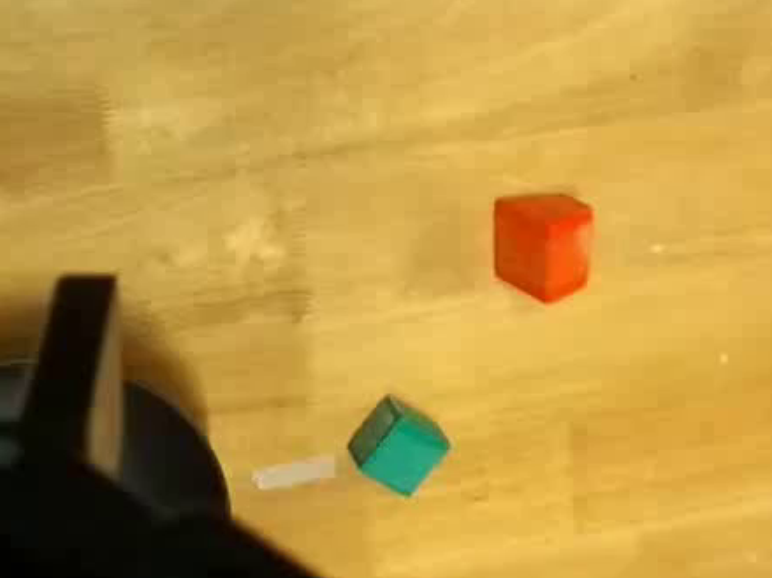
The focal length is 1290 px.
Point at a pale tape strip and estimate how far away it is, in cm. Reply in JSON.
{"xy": [294, 473], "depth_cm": 62.3}
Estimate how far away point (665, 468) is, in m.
0.652
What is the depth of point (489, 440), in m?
0.631
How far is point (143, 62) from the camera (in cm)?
54.8
